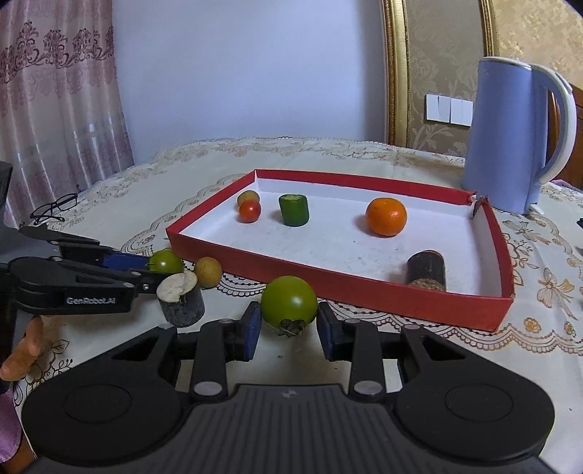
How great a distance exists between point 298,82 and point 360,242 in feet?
2.77

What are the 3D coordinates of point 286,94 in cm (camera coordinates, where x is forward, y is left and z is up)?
(90.9, 0.9, 55.6)

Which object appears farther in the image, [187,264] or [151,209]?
[151,209]

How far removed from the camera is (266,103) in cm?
94.2

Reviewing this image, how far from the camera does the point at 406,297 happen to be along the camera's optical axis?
169mm

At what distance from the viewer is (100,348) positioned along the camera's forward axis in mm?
169

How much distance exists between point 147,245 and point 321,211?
21.3cm

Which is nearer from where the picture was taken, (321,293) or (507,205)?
(321,293)

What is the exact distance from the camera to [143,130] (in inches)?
44.10

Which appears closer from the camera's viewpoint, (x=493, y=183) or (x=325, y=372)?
(x=325, y=372)

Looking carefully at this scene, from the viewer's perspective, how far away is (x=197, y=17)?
30.85 inches

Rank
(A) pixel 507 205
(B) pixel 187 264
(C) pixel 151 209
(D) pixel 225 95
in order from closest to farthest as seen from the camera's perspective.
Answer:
1. (B) pixel 187 264
2. (A) pixel 507 205
3. (C) pixel 151 209
4. (D) pixel 225 95

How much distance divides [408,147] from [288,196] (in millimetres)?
702

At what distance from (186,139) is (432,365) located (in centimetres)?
125.1

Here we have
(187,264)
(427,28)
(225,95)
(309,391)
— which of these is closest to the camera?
(309,391)

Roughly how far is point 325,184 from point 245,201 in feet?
0.37

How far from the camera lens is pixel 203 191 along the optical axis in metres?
0.43

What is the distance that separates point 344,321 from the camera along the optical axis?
10.0 cm

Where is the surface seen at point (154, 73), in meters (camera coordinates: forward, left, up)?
(0.950, 0.611, 0.775)

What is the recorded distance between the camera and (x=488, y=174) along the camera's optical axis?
1.034ft

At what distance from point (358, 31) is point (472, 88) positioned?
0.43m

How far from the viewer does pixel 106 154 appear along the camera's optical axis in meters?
1.09

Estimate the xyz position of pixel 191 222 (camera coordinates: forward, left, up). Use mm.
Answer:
(287, 108, 23)
